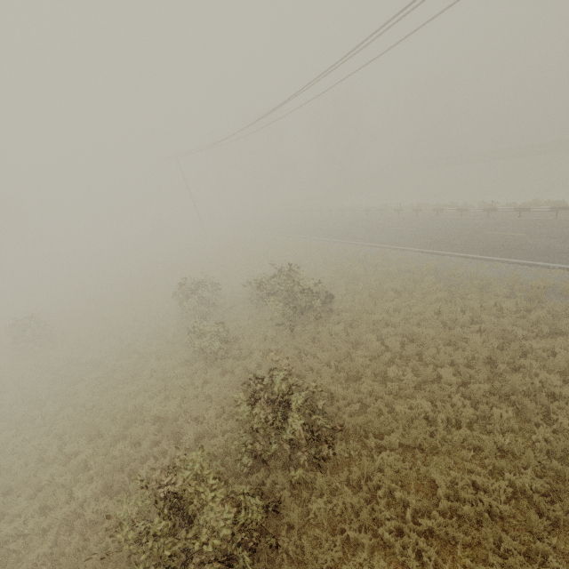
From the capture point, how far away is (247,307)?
1856 cm

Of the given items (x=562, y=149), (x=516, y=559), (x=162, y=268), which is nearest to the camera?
(x=516, y=559)

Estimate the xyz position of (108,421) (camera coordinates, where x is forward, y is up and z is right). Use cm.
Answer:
(1130, -546, -698)

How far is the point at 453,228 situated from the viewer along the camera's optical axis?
21.6 metres

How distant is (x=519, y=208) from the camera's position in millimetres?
20203

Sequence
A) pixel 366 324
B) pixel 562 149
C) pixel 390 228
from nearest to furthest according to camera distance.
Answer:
pixel 366 324 < pixel 390 228 < pixel 562 149

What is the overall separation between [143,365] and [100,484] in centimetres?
627

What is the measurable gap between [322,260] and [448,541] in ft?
58.1

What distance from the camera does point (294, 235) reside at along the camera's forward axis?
32.1m

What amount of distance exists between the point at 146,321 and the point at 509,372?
20.9 metres

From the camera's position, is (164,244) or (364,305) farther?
(164,244)

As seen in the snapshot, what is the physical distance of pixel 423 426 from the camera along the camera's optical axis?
8352mm

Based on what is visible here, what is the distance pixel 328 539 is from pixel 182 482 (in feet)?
12.0

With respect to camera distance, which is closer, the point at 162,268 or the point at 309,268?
the point at 309,268

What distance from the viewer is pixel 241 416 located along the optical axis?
24.6ft

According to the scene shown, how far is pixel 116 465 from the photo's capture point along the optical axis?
951 centimetres

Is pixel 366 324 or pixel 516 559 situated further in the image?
pixel 366 324

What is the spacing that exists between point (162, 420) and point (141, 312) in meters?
12.0

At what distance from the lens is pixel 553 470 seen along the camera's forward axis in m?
6.89

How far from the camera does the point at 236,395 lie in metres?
7.84

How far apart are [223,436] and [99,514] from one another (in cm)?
405
